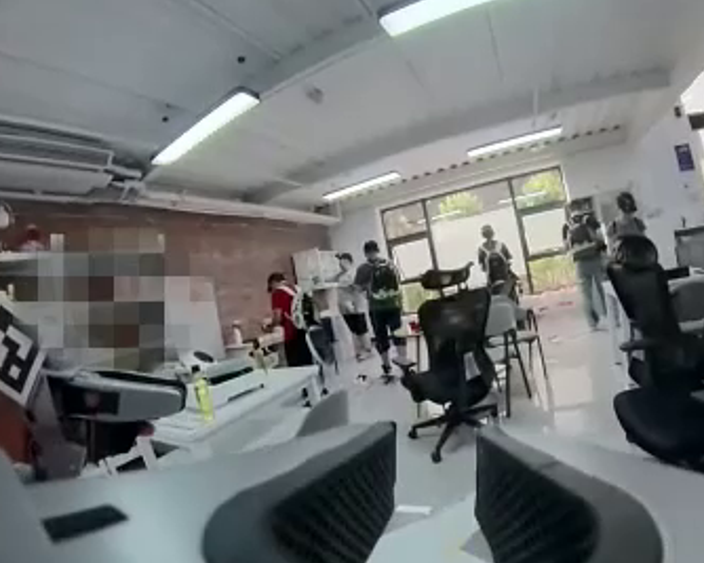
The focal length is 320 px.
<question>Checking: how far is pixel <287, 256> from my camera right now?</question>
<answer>Around 5.469 metres.</answer>
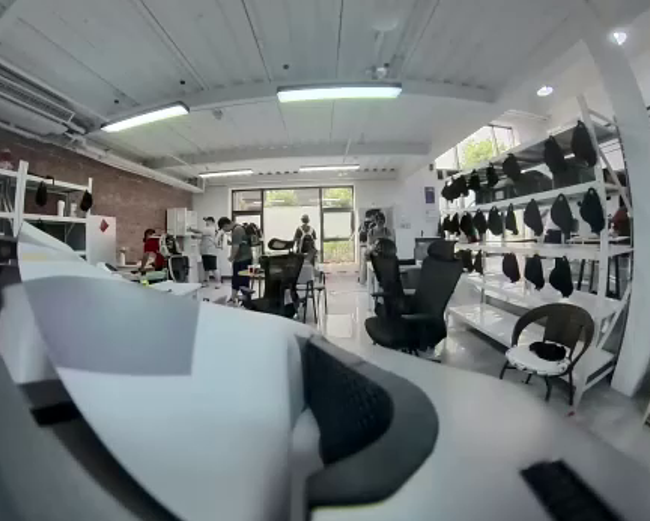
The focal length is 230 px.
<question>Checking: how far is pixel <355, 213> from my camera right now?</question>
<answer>Around 4.769 metres.</answer>
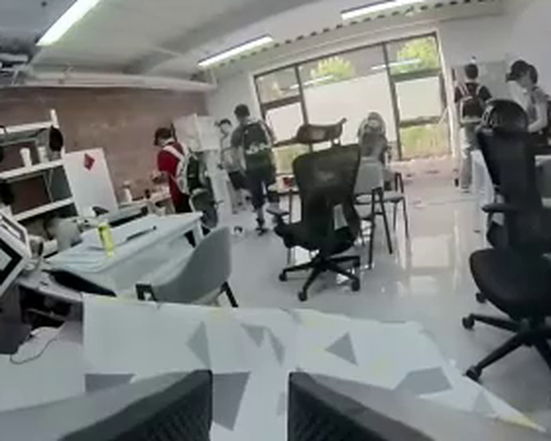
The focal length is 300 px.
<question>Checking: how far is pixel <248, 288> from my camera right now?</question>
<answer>Around 2.352 metres.</answer>
